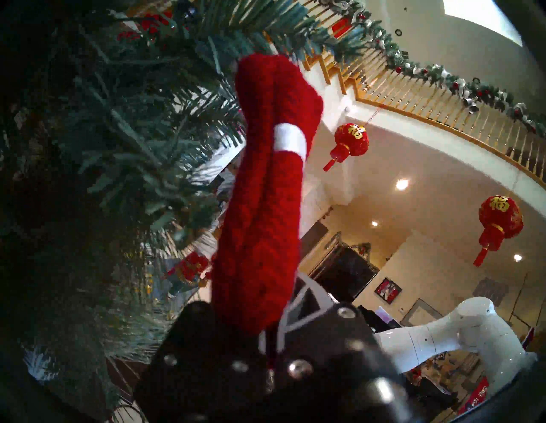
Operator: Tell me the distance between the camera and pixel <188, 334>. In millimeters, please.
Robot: 68
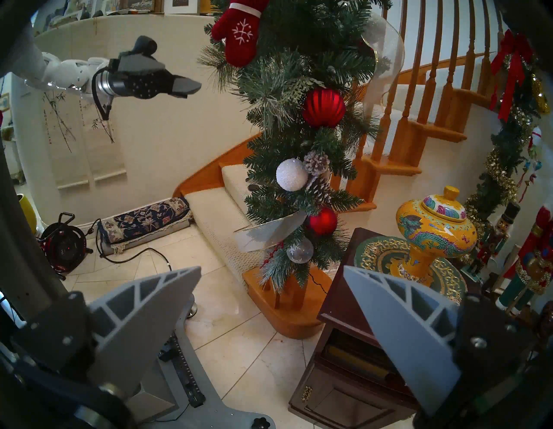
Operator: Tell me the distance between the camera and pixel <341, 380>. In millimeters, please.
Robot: 414
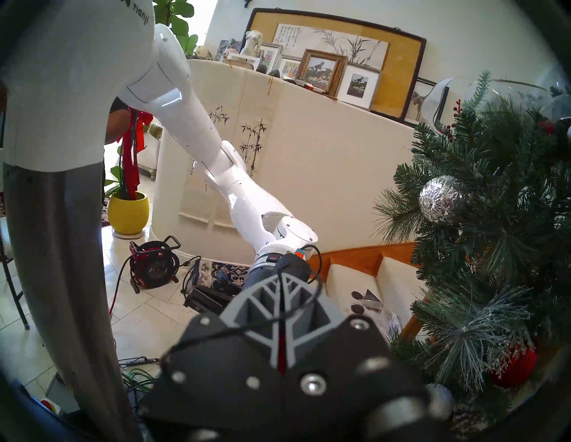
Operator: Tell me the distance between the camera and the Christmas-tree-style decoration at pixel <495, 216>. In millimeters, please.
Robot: 199
